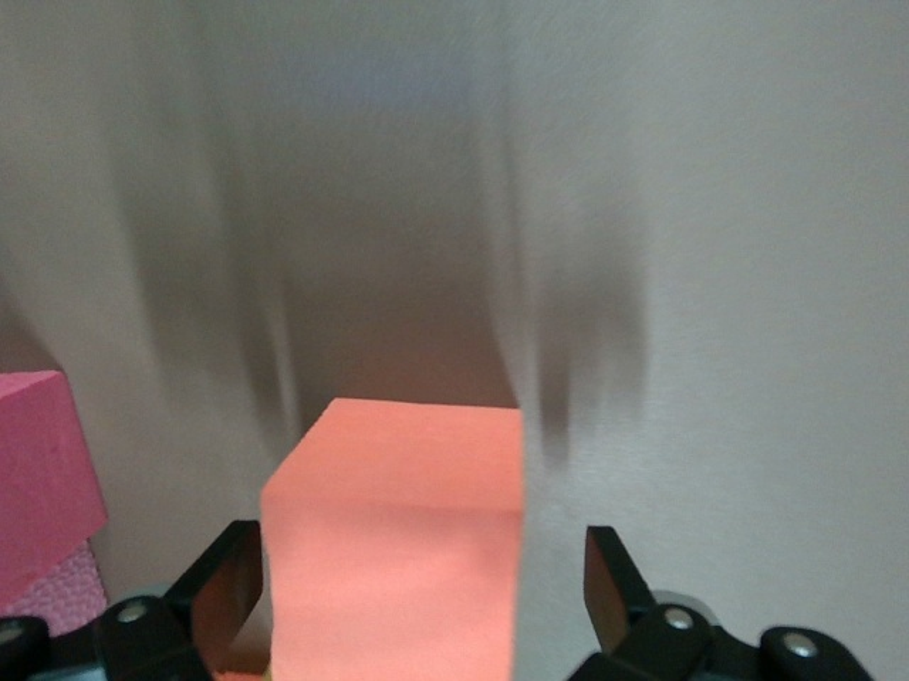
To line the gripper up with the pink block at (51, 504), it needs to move 12.4 centimeters left.
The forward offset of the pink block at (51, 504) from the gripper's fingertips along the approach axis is 1.6 centimeters.
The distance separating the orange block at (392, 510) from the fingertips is 5.3 centimeters.
